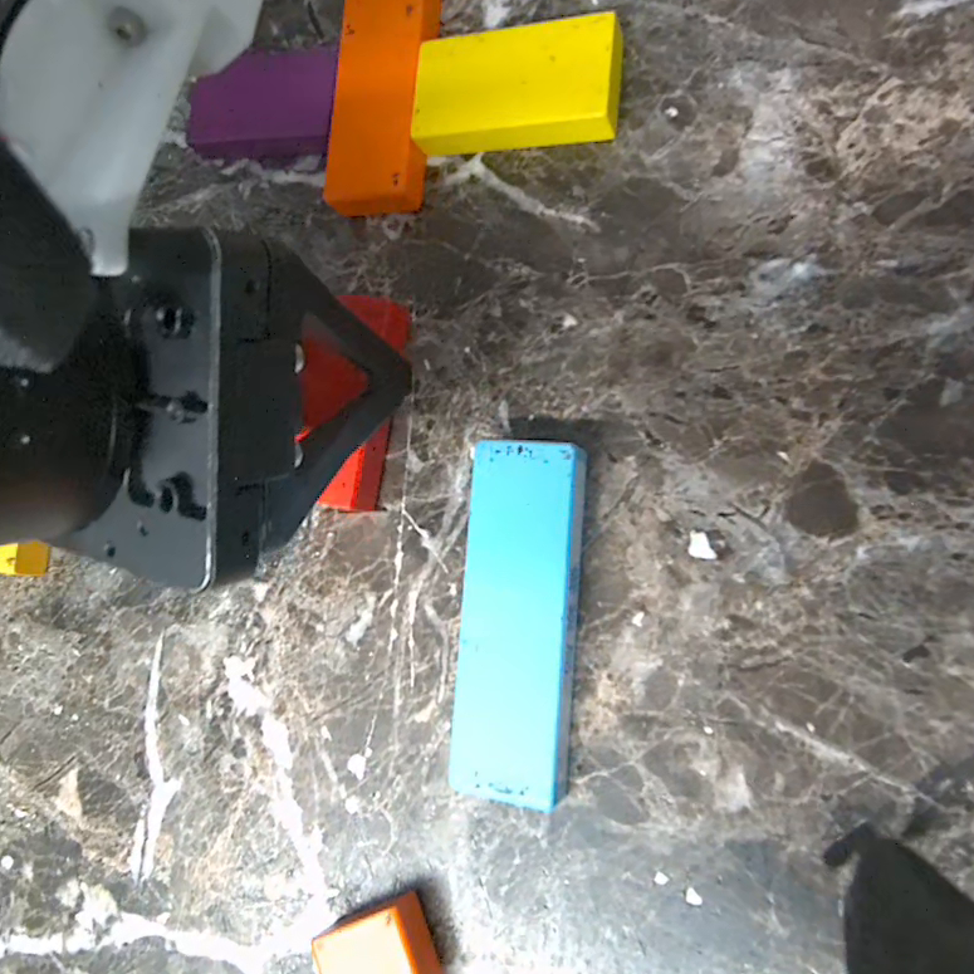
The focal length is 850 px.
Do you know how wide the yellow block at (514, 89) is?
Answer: Looks like 3.3 cm.
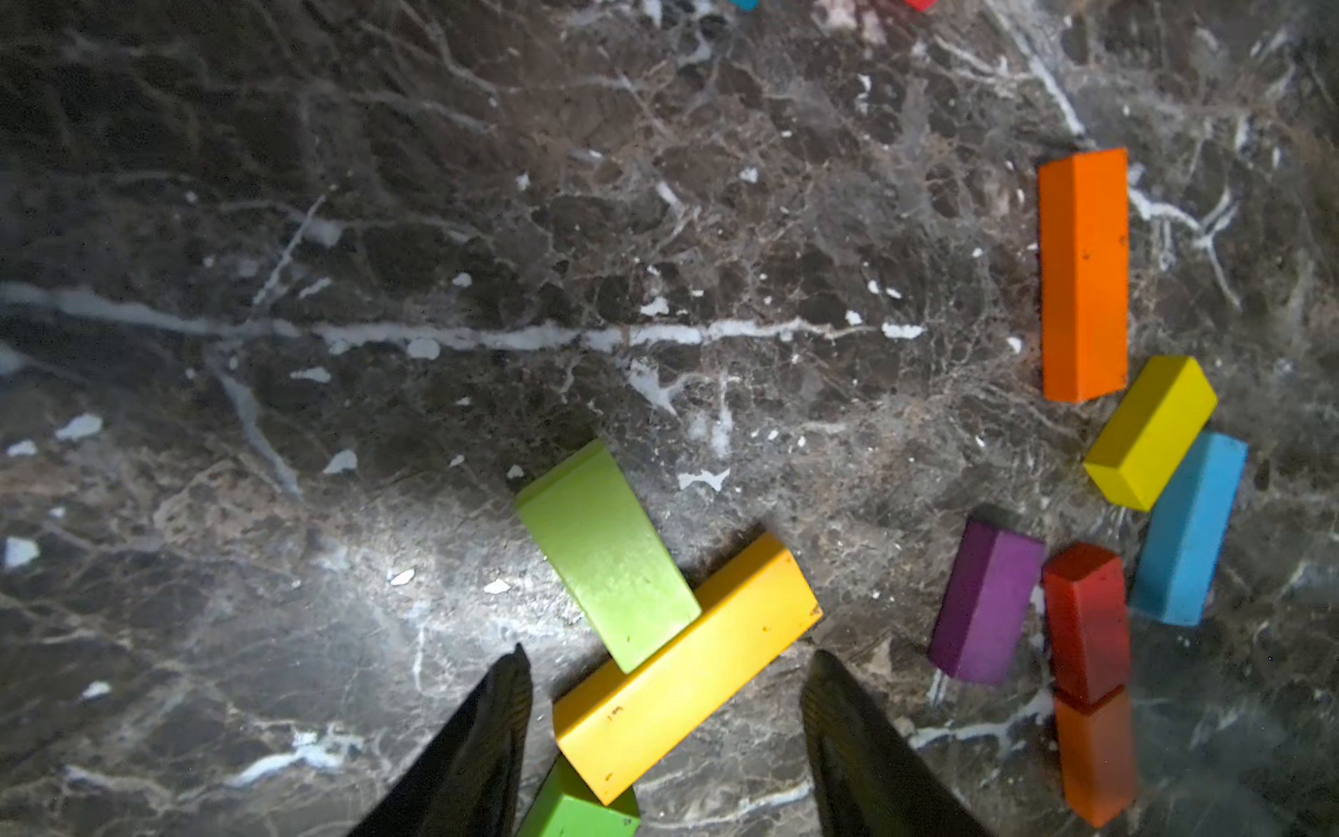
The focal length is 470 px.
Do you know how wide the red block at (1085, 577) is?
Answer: Looks like 3.4 cm.
